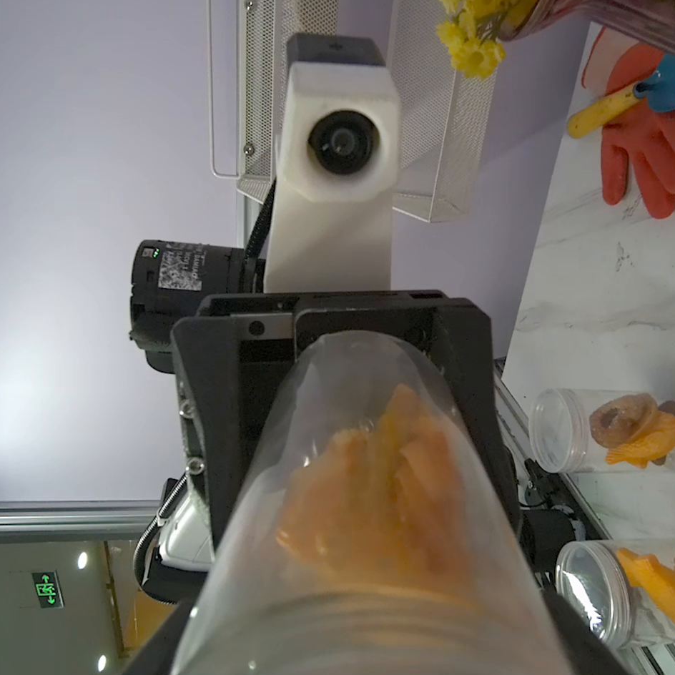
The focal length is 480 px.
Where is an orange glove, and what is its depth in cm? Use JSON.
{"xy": [668, 141], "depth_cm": 41.7}
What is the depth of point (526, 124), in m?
0.647
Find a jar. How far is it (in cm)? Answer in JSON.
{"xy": [586, 425], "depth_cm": 37.8}
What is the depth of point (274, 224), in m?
0.170
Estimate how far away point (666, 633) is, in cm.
35.3
